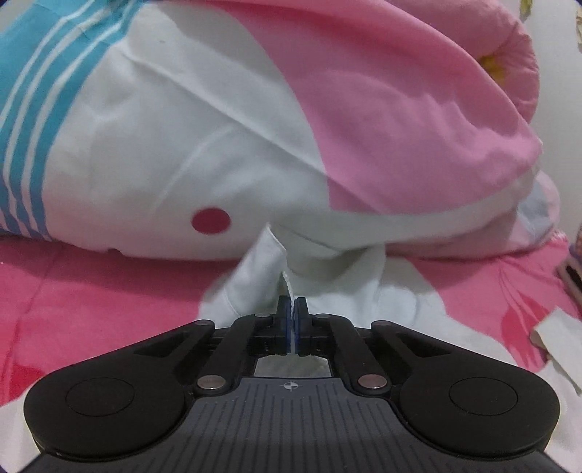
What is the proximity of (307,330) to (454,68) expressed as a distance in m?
0.17

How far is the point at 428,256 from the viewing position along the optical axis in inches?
9.24

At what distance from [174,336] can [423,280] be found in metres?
0.20

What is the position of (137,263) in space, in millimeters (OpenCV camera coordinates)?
(-120, 17, 186)

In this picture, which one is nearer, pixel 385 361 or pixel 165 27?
pixel 385 361

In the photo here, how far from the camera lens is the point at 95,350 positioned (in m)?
0.13

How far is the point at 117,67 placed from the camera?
10.7 cm

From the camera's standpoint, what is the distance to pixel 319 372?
0.14 meters

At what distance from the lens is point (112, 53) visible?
4.12 inches

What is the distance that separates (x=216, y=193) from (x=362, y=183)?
3.06 inches

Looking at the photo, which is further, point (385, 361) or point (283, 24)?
point (283, 24)

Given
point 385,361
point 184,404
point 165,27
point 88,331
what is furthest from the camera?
point 88,331

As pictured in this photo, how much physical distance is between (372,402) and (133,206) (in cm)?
14.4

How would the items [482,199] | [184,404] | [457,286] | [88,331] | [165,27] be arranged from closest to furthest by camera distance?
1. [184,404]
2. [165,27]
3. [88,331]
4. [482,199]
5. [457,286]

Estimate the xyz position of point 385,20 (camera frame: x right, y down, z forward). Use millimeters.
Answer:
(50, -120, 106)

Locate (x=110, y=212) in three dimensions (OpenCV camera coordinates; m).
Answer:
(-0.107, -0.017, 0.134)

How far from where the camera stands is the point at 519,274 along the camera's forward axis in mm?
258

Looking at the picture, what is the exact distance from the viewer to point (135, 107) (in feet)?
0.38

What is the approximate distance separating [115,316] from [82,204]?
78 millimetres

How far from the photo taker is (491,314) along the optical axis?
0.659 ft

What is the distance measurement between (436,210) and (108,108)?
0.678 ft

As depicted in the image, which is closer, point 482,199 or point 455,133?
point 455,133

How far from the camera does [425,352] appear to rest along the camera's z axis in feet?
0.25
